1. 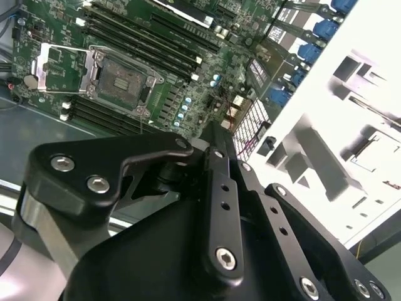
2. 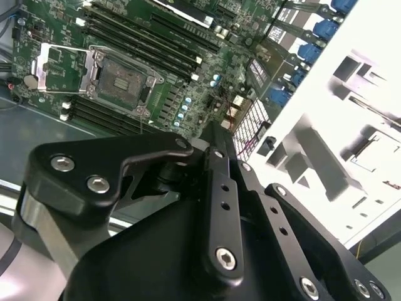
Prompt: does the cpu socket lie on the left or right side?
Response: left

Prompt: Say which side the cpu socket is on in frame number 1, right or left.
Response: left

